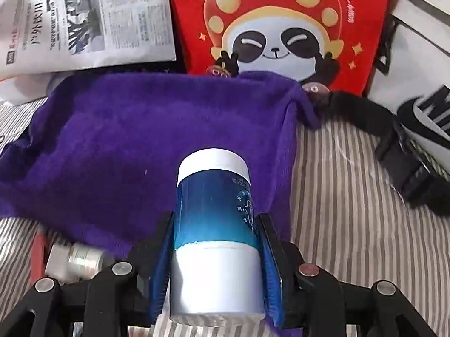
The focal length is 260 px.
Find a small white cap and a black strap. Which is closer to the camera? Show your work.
Small white cap: at (211, 158), depth ≈ 11.3 cm
Black strap: at (419, 179), depth ≈ 18.5 cm
Compare the depths: 11.3 < 18.5
Answer: small white cap
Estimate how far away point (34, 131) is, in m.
0.29
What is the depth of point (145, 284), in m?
0.07
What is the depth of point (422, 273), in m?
0.16
